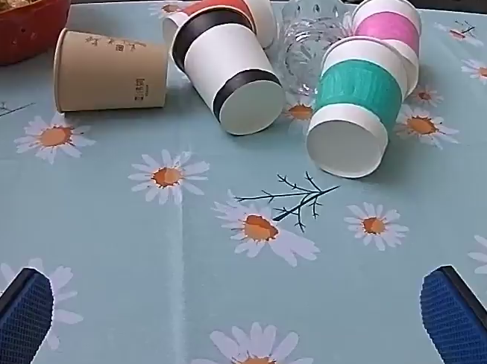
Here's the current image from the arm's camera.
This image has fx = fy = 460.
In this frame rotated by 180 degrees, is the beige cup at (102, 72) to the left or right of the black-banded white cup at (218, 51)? right
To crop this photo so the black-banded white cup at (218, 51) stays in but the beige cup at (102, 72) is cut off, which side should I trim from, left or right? left
